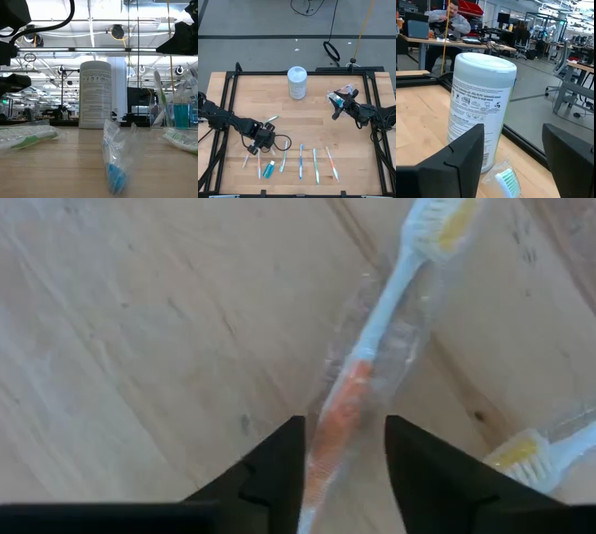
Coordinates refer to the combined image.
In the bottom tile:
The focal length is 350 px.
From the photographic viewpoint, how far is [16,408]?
130 mm

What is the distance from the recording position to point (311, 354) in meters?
0.115

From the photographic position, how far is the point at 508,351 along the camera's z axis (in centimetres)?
10.7

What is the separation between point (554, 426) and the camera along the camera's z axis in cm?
10.8

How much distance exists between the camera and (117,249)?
118 millimetres

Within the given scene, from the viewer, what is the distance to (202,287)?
0.117 metres

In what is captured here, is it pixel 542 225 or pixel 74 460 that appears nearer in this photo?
pixel 542 225

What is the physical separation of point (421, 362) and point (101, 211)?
115 millimetres

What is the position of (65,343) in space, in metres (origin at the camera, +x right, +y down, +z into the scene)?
(-0.081, -0.008, 0.125)

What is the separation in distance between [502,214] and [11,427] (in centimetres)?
18.1

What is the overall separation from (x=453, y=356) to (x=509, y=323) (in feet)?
0.064

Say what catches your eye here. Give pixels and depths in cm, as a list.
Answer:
- orange-handled toothbrush (365,371): 11.3 cm

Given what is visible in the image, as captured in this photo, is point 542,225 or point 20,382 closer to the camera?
point 542,225

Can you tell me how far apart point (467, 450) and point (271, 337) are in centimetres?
7.4

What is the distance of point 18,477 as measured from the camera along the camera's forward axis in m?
0.133

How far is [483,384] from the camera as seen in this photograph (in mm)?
109

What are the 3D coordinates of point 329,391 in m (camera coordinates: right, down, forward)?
(0.011, 0.008, 0.116)
